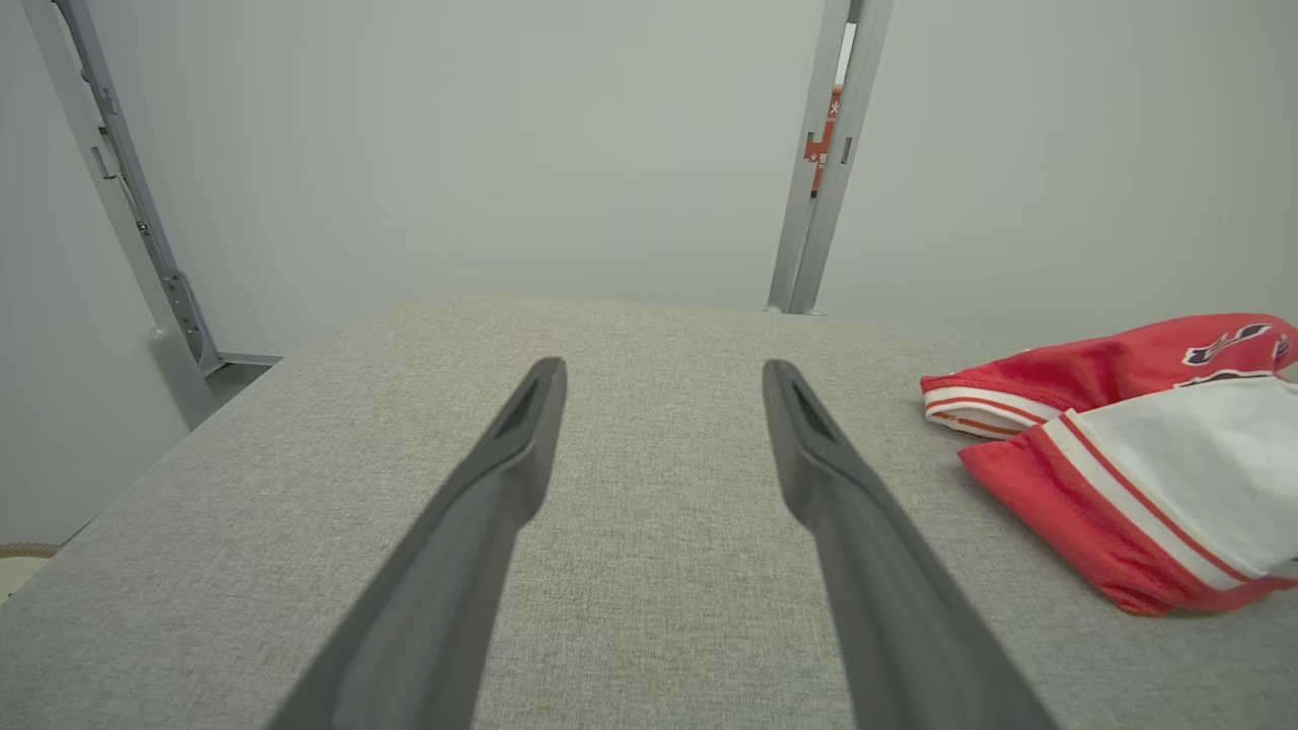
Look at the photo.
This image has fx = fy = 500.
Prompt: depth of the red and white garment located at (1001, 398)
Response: Close to 0.288 m.

